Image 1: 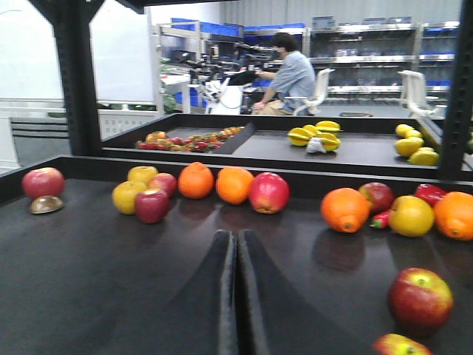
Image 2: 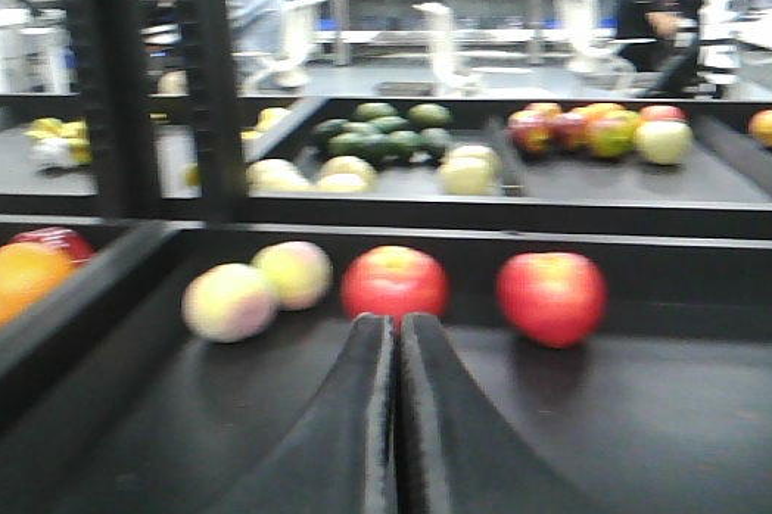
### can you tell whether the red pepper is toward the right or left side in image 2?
left

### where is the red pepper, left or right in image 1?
right

